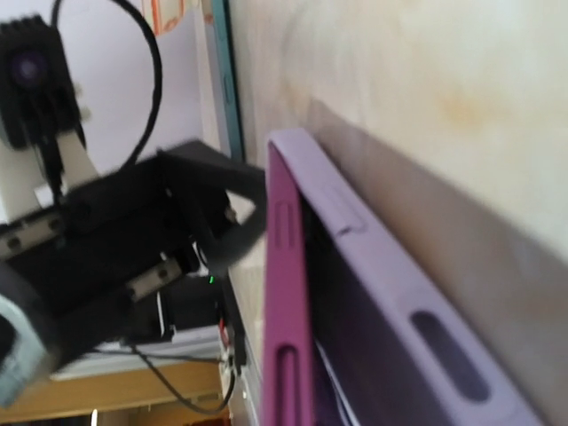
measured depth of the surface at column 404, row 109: 8.4 centimeters
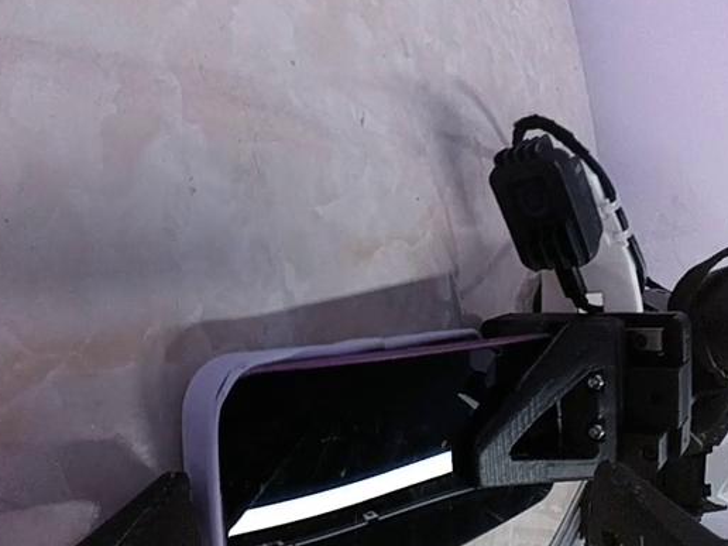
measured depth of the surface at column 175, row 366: 10.9 centimeters
